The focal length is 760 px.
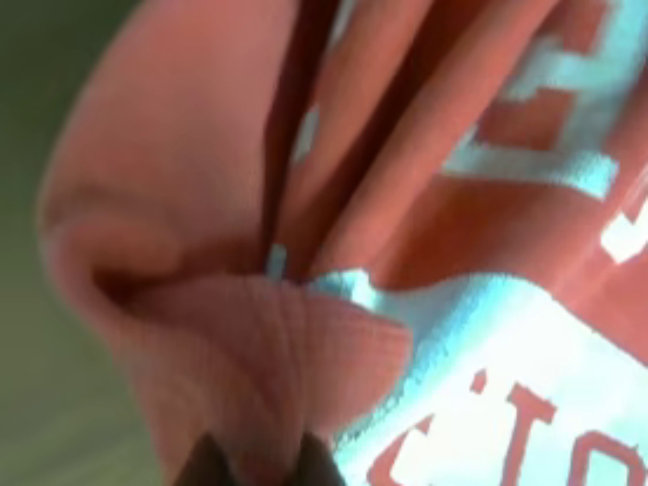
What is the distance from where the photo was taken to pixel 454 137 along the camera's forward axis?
0.785 ft

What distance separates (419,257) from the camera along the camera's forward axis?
232 mm

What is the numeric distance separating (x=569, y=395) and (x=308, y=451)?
6.55 inches

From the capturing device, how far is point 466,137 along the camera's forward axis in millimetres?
243

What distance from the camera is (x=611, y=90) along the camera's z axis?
24.6 centimetres

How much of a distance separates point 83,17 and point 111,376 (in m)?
0.134

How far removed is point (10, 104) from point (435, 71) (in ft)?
0.516

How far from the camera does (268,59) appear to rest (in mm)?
247

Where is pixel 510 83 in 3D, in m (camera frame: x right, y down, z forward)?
(0.059, -0.052, 0.248)

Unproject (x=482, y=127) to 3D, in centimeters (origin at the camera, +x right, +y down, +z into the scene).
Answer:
(4.9, -3.7, 24.4)

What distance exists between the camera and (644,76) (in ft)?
0.810

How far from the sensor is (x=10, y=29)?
0.910 feet

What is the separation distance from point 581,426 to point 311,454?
0.556ft

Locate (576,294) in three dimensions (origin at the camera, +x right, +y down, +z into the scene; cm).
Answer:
(7.5, 1.5, 23.7)

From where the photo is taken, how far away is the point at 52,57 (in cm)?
27.6

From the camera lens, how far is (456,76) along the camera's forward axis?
0.240 metres
